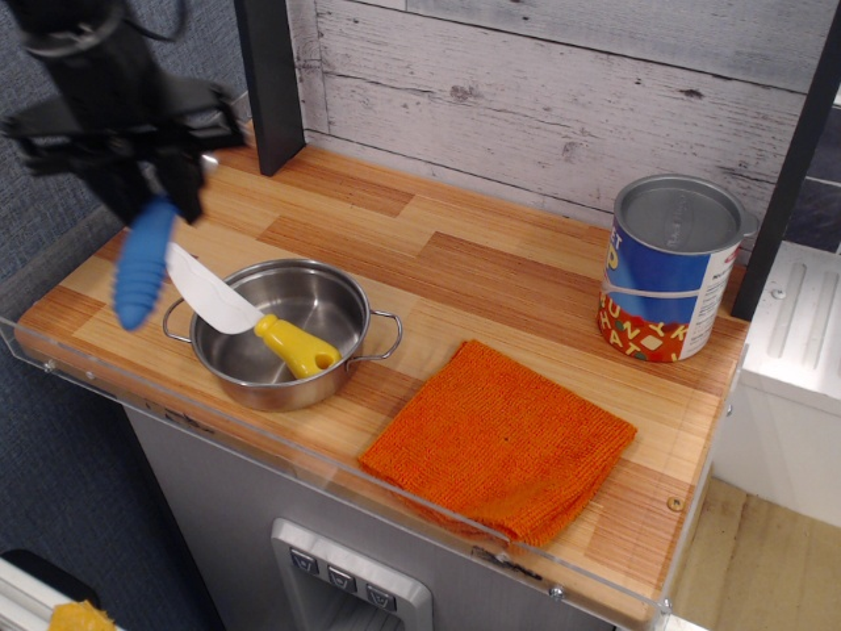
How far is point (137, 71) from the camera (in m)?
0.337
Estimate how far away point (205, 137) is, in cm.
35.9
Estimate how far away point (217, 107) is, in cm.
34.4
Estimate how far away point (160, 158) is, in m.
0.354
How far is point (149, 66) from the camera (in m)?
0.355
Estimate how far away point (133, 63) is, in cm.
33.4
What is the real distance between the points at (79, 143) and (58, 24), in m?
0.066
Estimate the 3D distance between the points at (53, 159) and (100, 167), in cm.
2.5
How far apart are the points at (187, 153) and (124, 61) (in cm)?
4.8
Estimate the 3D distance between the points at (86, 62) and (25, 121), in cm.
5.6
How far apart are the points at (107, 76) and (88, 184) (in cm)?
6.1
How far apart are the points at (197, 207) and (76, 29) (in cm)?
10.2
